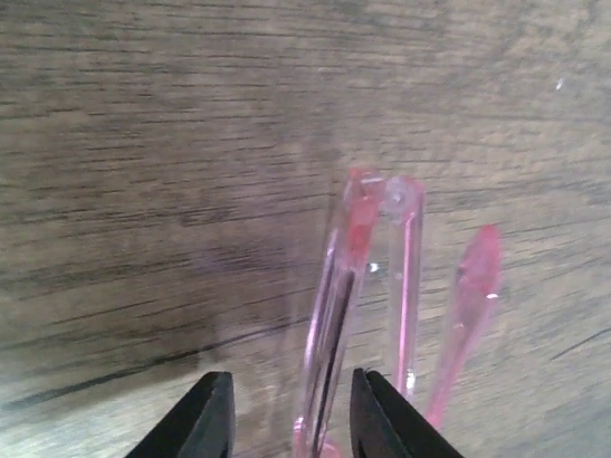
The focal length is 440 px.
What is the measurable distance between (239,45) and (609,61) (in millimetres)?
127

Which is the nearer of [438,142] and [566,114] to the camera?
[438,142]

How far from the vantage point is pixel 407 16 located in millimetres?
104

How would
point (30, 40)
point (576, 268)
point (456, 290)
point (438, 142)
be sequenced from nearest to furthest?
point (30, 40) < point (438, 142) < point (456, 290) < point (576, 268)

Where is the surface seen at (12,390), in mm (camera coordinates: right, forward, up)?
(-58, 82, -32)

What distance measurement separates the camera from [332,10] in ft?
0.309

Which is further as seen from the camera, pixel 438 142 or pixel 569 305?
pixel 569 305

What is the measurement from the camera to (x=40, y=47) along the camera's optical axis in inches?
2.77

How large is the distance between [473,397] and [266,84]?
0.447ft

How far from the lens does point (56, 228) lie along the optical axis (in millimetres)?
79

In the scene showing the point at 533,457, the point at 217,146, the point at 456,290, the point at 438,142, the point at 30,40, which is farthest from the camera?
the point at 533,457

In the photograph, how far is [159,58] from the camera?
0.080 meters

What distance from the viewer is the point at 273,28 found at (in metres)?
0.089

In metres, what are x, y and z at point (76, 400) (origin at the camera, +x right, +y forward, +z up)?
(-0.049, 0.089, -0.036)

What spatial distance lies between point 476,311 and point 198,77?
11.6cm

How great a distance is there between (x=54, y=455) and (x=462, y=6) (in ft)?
0.465

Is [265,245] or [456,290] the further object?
[456,290]

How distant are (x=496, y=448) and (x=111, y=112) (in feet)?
0.628

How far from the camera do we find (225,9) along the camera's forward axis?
0.274 ft

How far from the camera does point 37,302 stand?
3.16 inches

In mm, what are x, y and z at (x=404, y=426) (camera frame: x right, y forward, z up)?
(15, 67, -30)

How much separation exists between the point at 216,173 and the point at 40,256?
0.037 metres

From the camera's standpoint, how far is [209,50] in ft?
0.276
